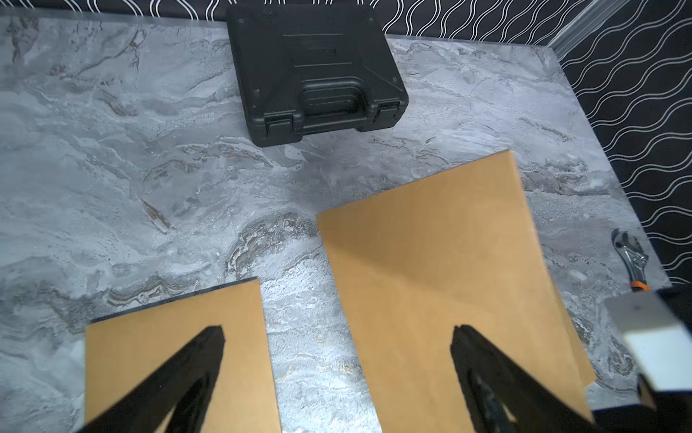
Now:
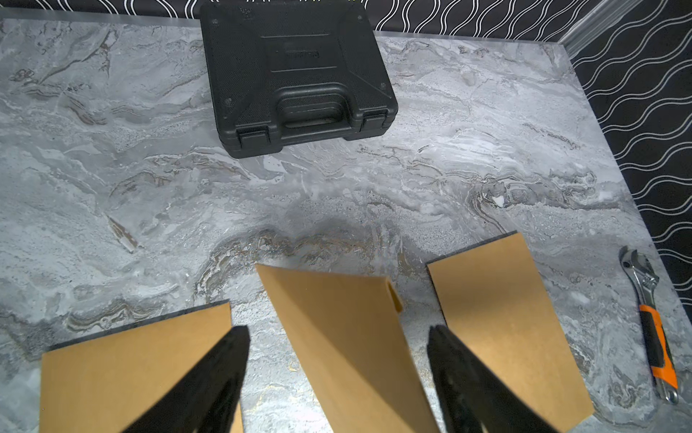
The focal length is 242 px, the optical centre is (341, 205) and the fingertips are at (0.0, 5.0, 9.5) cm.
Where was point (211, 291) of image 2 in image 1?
[240, 269]
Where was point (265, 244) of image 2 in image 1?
[289, 226]
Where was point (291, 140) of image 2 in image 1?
[312, 129]
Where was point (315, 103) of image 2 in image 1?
[333, 96]
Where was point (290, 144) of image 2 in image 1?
[309, 134]
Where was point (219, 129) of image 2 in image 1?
[248, 117]
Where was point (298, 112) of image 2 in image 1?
[317, 104]
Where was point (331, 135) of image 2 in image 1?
[347, 125]
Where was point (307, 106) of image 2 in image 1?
[326, 99]
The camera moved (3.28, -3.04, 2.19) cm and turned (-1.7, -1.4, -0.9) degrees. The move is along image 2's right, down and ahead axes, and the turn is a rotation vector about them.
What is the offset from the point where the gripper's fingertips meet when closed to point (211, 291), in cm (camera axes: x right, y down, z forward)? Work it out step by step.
Same point in image 1: (240, 269)
Lens distortion: small
With the camera's turn undone = (240, 269) rotated by (1.7, 1.4, 0.9) degrees = (247, 259)
Parallax in x = 247 - 211 = 36 px
Pixels from centre = 247 - 341 = -94 px
Depth = (focal length * move right - pixels from centre * move ahead) / parallax = (242 * 3.28 - (-94) * 2.19) / 36 = (793.76 - (-205.86)) / 36 = 999.62 / 36 = 27.8 cm
Right of the camera ≈ -14.9 cm
Down from the camera ≈ 9.3 cm
Offset = (right, down, depth) - fingertips = (-14.9, 9.3, 27.8) - (0.0, 5.0, 9.5) = (-14.9, 4.3, 18.3) cm
Would the fingertips close on that exact spot? no
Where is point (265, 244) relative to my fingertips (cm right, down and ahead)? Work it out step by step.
Same point in image 1: (289, 226)
Lens distortion: small
With the camera's turn undone = (289, 226) rotated by (1.7, 1.4, 0.9) degrees = (295, 218)
Parallax in x = 295 - 265 = 30 px
Pixels from centre = 295 - 341 = -46 px
Depth = (focal length * move right - pixels from centre * move ahead) / parallax = (242 * 3.28 - (-46) * 2.19) / 30 = (793.76 - (-100.74)) / 30 = 894.5 / 30 = 29.8 cm
Right of the camera ≈ -9.3 cm
Down from the camera ≈ 4.5 cm
Offset = (right, down, depth) - fingertips = (-9.3, 4.5, 29.8) - (0.0, 5.0, 9.5) = (-9.3, -0.5, 20.3) cm
Would the fingertips close on that exact spot? no
